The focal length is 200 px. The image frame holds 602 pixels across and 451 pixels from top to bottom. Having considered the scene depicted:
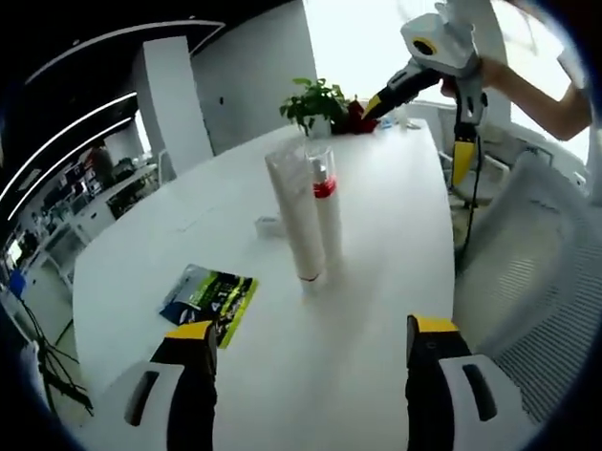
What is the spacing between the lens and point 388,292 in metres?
0.240

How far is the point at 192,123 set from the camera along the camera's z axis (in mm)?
2372

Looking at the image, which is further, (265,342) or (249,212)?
(249,212)

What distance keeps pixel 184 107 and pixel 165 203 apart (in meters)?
2.462

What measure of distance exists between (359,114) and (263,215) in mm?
877

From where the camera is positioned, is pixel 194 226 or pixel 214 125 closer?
pixel 194 226

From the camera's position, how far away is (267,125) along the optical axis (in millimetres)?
2749

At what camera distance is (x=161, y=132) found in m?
1.991

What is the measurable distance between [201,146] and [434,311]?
10.524ft

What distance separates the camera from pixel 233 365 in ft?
0.618

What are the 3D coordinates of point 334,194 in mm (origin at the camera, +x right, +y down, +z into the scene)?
(40, -37, 235)

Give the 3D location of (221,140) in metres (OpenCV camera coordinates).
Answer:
(-1.445, -1.527, 3.251)

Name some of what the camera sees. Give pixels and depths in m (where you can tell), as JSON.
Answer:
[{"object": "potted plant", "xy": [314, 103], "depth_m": 0.903}, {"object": "tall white tube", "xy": [296, 212], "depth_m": 0.185}, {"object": "slimmer clear bottle", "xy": [324, 203]}, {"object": "white table", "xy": [377, 273], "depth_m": 0.269}, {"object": "printed leaflet", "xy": [212, 298], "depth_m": 0.273}]

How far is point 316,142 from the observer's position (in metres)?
0.933

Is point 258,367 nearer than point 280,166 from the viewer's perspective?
No

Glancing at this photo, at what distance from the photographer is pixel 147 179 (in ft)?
8.107

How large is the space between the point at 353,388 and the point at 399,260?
19.7 centimetres

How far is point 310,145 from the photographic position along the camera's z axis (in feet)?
2.954
